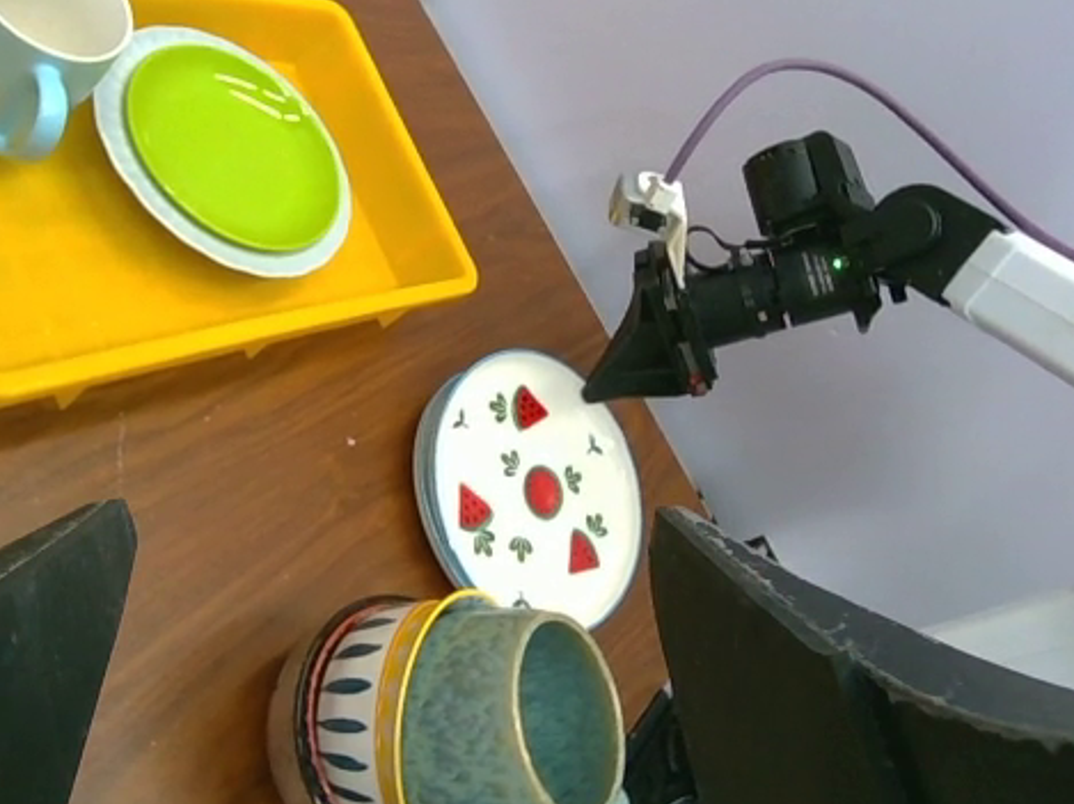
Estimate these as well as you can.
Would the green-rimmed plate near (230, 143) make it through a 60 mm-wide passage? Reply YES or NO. NO.
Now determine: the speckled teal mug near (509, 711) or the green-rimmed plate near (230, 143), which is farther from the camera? The green-rimmed plate.
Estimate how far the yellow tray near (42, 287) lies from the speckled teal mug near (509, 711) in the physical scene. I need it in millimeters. 322 mm.
